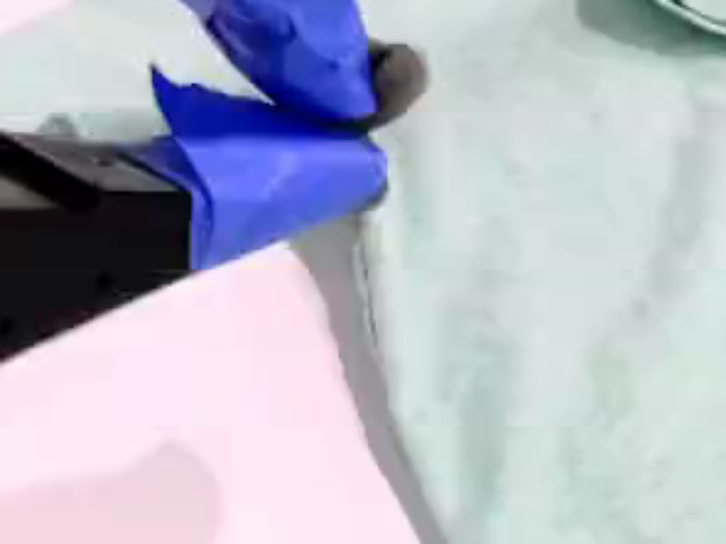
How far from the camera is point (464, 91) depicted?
0.753 ft

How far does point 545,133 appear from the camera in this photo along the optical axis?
22.1 centimetres

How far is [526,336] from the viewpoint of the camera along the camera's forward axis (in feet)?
0.592

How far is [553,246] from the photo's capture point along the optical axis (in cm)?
19.7

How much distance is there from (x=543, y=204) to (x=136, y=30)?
10.5 centimetres

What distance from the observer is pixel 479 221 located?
0.657 feet

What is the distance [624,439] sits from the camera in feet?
0.548

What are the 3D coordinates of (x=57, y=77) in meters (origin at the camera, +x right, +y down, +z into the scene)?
(-0.063, -0.046, 0.227)

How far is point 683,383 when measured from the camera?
17.6 centimetres

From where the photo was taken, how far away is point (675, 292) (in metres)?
0.190

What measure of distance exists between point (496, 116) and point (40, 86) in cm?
9.4

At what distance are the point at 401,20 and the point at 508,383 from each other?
0.387ft

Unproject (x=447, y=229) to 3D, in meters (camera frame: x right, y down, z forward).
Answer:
(0.016, -0.009, 0.198)

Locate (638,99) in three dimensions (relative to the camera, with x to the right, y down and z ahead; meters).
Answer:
(0.063, -0.043, 0.232)

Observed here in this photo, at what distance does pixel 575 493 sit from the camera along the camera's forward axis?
0.530 ft

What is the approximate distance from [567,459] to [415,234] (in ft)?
0.183
